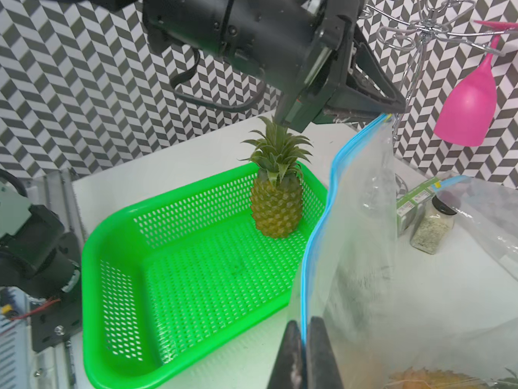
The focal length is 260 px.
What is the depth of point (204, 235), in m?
0.50
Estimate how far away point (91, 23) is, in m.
0.52
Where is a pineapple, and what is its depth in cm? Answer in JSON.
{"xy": [277, 152], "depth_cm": 39.8}
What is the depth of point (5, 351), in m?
0.37
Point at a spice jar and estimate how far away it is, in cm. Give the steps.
Position in the image: (435, 223)
Edges: (423, 251), (444, 204)
Size in pixels = √((444 − 423)² + (251 − 204)²) = 51 px
True size ≈ 8.9 cm
Depth = focal length × true size ÷ size in pixels = 260 × 8.9 ÷ 51 = 45.4 cm
